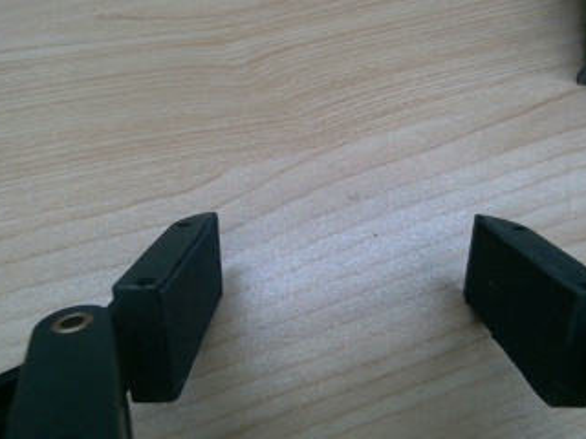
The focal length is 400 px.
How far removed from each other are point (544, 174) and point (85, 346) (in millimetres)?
134

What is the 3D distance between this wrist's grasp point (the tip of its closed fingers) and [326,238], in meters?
0.005

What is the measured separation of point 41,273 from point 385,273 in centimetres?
9.6

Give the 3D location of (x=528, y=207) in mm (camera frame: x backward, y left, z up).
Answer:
(-119, -72, 4)

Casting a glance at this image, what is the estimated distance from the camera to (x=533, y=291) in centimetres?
6.9

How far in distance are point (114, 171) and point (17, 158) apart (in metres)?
0.033

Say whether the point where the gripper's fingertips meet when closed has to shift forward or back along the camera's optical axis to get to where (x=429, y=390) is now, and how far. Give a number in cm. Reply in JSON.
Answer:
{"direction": "back", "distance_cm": 1.8}

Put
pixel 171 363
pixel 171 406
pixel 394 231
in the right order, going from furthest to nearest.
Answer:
pixel 394 231 > pixel 171 406 > pixel 171 363

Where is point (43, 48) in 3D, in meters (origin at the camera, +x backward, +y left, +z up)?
(-0.159, 0.098, 0.067)

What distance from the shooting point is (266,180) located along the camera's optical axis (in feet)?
0.415

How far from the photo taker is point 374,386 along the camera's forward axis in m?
0.096

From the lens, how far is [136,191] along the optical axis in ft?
0.412

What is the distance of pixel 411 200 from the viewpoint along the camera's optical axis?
0.122 metres

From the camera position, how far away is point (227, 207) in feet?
0.400

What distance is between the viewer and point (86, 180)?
128 mm

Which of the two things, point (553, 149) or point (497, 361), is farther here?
point (553, 149)

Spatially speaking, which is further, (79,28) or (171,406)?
(79,28)

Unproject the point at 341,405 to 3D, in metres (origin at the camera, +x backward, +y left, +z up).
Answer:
(-0.095, -0.012, -0.045)

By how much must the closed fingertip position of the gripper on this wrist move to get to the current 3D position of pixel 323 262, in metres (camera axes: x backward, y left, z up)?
(0.001, 0.005, -0.005)

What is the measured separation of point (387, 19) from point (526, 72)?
5.9cm

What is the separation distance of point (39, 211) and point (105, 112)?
4.1 centimetres

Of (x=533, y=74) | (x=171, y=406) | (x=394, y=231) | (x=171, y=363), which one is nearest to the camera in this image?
(x=171, y=363)

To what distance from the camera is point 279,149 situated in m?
0.132

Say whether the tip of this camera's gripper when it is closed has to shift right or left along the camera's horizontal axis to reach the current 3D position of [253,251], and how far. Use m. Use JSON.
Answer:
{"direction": "left", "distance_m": 0.025}

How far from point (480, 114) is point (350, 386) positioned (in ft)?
0.337

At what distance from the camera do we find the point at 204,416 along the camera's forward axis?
0.310 ft
